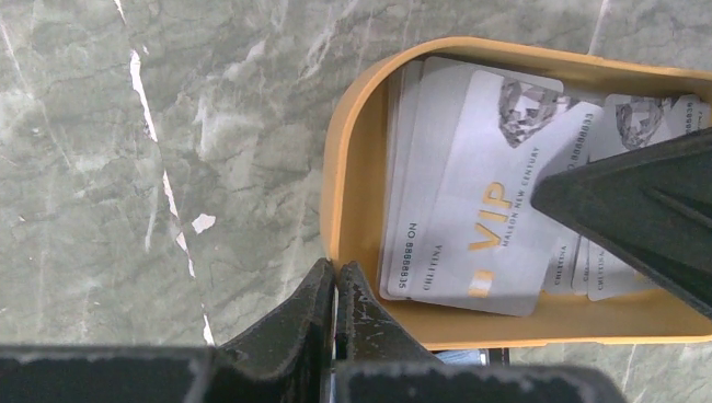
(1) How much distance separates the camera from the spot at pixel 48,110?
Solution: 160 millimetres
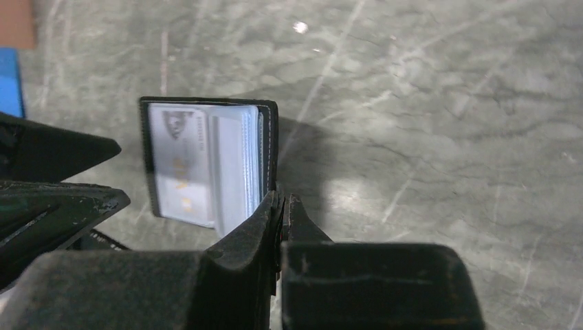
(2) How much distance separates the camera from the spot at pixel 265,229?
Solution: 96 millimetres
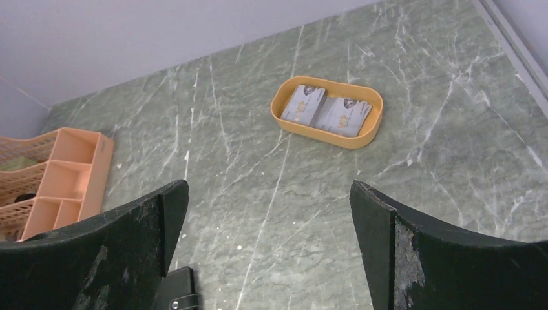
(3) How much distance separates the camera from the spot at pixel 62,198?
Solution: 542 millimetres
